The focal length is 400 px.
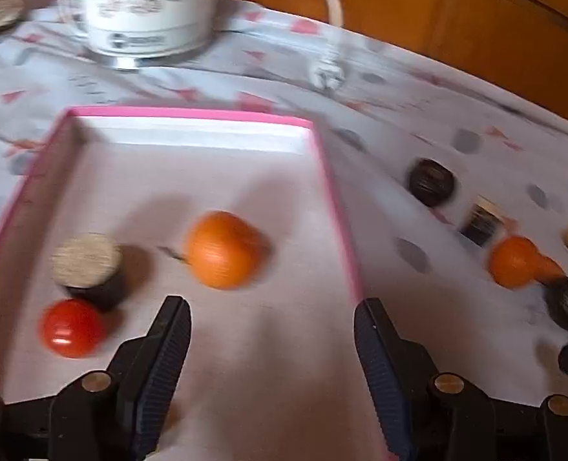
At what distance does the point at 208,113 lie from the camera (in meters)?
0.280

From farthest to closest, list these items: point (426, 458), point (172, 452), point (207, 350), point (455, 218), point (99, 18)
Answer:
1. point (99, 18)
2. point (455, 218)
3. point (207, 350)
4. point (172, 452)
5. point (426, 458)

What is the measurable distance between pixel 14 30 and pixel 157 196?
0.421m

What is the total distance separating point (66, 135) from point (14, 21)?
1.204 ft

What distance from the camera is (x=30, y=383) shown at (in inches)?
5.98

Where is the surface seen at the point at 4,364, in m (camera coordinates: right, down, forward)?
(-0.137, 0.070, 0.153)

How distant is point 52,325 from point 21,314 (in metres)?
0.039

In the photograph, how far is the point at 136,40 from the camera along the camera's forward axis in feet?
1.146

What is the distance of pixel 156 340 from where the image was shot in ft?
0.301

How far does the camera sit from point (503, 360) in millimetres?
214

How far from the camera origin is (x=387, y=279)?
23.9cm

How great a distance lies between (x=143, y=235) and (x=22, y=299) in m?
0.082

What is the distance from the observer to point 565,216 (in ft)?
1.139

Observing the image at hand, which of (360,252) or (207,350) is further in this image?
(360,252)

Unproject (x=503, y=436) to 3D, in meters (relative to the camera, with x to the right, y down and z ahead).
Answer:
(0.046, 0.044, 0.065)

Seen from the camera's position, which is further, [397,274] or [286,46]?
[286,46]

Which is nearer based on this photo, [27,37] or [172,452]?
[172,452]

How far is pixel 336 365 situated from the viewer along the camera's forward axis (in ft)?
0.634

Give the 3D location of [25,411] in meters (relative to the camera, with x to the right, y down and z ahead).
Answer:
(-0.056, 0.041, 0.067)

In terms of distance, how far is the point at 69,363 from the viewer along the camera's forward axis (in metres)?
0.164

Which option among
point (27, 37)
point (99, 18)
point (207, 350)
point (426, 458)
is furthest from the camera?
point (27, 37)

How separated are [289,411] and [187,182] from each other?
163 millimetres

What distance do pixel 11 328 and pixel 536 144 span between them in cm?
55.5
